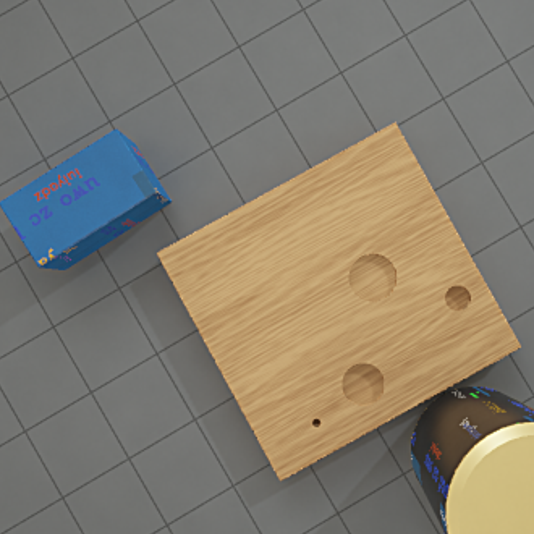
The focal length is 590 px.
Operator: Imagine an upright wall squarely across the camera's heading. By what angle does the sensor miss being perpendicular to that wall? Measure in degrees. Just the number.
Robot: 7
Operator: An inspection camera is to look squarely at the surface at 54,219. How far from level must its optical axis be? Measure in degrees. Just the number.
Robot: 90
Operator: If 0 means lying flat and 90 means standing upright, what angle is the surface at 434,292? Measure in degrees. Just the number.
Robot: 0
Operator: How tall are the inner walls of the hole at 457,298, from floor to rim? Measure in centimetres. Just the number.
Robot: 0.6
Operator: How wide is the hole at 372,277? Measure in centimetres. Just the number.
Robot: 2.7
